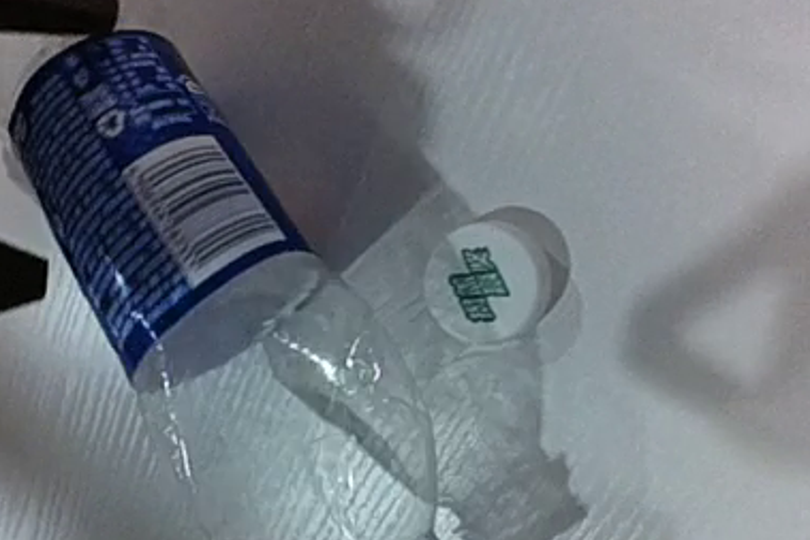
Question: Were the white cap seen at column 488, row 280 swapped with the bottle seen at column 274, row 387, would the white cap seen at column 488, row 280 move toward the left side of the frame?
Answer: Yes.

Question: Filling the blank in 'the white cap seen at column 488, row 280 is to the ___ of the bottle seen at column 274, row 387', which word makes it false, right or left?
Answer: Left.

